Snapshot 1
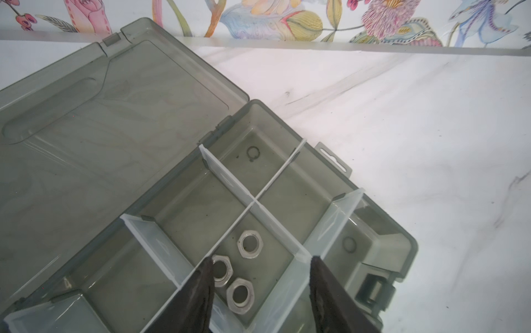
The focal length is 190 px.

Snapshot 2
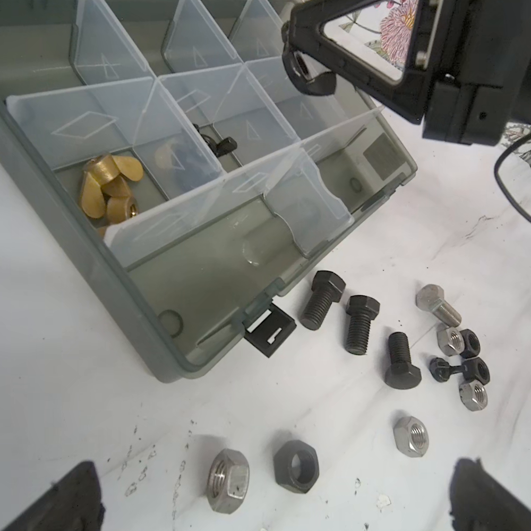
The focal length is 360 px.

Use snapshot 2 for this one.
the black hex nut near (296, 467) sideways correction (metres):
right by 0.013
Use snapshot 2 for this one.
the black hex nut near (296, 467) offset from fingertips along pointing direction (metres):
0.078
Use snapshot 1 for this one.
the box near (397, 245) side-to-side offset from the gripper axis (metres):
right by 0.126
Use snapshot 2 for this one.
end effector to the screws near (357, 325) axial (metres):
0.167
